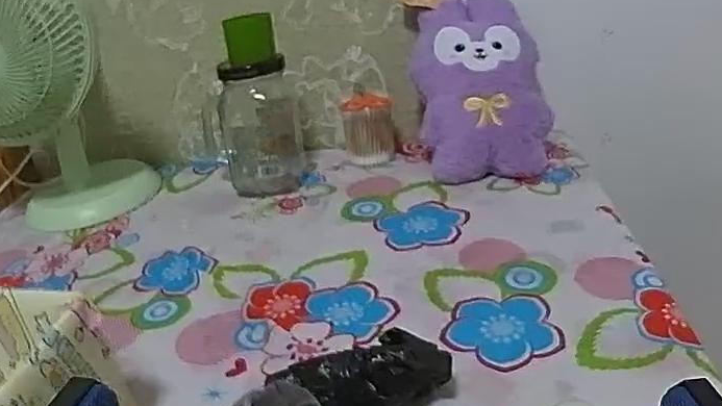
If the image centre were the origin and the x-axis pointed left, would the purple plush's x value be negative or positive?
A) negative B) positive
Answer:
A)
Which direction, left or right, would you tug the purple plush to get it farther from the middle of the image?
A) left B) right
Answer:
B)
